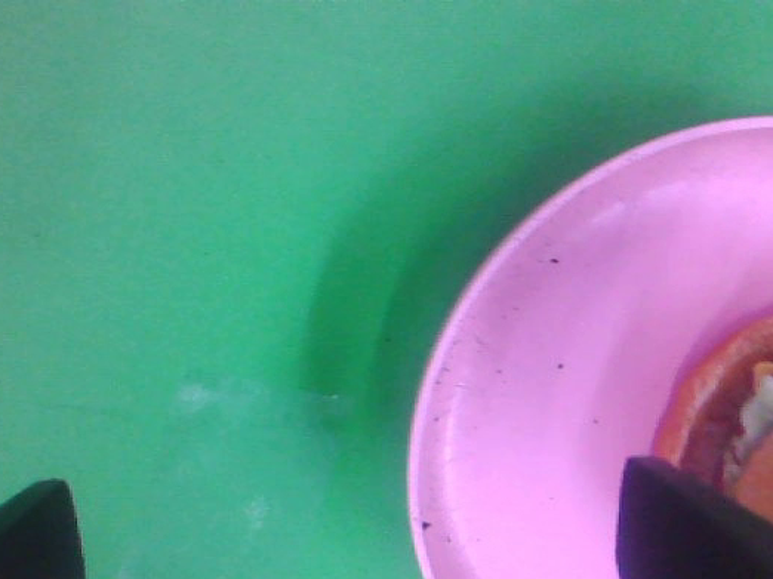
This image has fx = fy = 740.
Please indicate whether the robot's gripper is to the left or right of the pink plate at pixel 527,444 in the image.
Answer:
left
Which direction, right or left, gets the pink plate at pixel 527,444 over to the burger at pixel 735,385?
Answer:
right
Would the fingertips move past the pink plate at pixel 527,444 with the gripper advancing 21 cm? Reply YES or NO.
Answer:
YES
i'm wondering: would 18 cm forward leave the fingertips short of the burger at pixel 735,385? Reply YES or NO.
Answer:
NO
